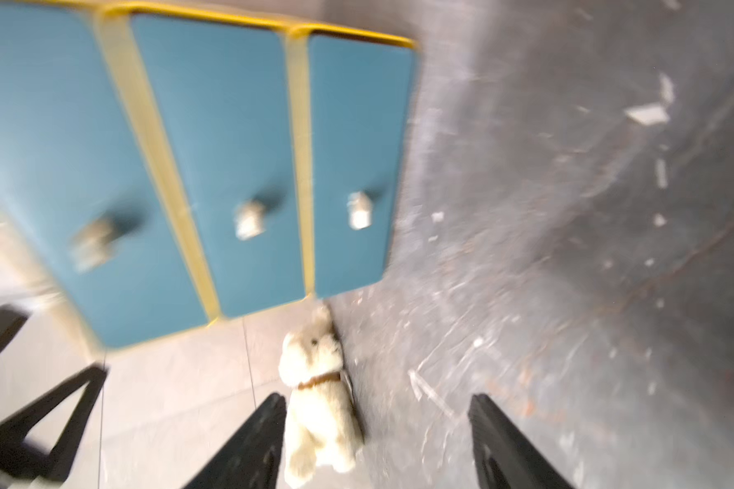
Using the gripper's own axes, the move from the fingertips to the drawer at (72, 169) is 14.6 cm left, 6.1 cm up and 6.8 cm forward.
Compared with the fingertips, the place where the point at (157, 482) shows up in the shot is lower.
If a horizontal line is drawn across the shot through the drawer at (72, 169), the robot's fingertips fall below it.
